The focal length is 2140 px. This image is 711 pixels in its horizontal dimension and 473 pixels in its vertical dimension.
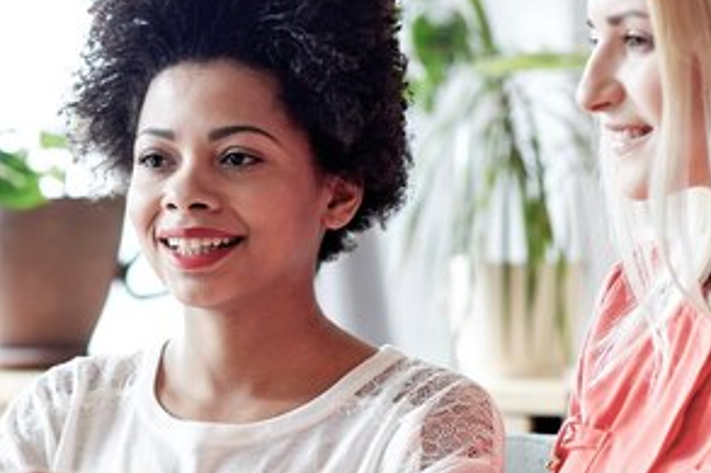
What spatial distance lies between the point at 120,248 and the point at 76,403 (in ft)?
5.07

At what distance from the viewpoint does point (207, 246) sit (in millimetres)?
1740

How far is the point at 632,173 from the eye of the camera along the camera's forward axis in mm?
1503

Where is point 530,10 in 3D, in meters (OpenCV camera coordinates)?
(0.30, -0.39, 3.70)

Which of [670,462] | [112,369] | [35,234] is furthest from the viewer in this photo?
[35,234]

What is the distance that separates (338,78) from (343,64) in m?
0.02

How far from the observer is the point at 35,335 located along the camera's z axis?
324cm

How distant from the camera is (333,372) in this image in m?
1.81

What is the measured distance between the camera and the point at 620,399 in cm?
167

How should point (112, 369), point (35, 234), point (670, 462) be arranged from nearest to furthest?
point (670, 462)
point (112, 369)
point (35, 234)

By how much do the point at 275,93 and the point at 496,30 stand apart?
200cm

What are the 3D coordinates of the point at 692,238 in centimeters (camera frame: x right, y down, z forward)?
(25, 0, 160)

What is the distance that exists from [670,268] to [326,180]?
16.1 inches

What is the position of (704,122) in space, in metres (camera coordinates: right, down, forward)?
(0.23, -0.08, 1.45)

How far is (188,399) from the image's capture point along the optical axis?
5.97 ft

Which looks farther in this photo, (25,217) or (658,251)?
(25,217)

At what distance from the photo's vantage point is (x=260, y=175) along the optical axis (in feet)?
5.80

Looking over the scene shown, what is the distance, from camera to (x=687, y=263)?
1563mm

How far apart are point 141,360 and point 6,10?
7.35ft

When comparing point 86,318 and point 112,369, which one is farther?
point 86,318

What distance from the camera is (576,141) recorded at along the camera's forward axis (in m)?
3.44

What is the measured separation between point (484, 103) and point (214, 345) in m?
1.92

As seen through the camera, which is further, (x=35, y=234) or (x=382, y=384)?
(x=35, y=234)
